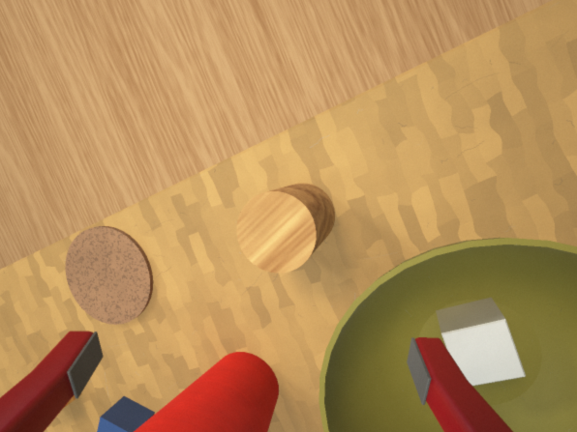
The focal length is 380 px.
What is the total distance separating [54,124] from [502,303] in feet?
4.253

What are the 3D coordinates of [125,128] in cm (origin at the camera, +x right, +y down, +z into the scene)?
(-47.1, -25.4, 108.8)

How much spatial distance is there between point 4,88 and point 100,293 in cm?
122.6

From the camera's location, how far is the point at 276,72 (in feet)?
3.096

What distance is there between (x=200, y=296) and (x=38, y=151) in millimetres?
1174

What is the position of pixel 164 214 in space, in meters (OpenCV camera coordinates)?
(-0.098, -0.002, 0.296)

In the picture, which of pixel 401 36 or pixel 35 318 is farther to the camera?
pixel 401 36

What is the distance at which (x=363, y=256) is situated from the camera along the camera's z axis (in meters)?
0.258

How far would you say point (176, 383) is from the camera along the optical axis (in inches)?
12.52

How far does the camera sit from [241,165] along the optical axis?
272 mm

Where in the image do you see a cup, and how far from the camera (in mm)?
(216, 409), 219 mm

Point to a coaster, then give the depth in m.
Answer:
(108, 274), 0.315 m

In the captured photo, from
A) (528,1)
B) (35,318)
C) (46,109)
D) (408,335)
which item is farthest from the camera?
(46,109)

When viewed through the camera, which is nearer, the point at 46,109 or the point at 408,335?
the point at 408,335

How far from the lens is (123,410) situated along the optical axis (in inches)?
12.66

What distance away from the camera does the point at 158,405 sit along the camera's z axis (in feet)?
1.074

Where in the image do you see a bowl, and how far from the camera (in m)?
[538, 323], 0.229 m

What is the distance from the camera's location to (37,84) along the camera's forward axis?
1.149 metres

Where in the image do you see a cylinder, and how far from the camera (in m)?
[285, 226], 0.202 m

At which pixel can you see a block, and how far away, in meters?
[480,341], 0.207 meters

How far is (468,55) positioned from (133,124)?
103.3cm

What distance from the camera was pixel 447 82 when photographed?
22.7 cm
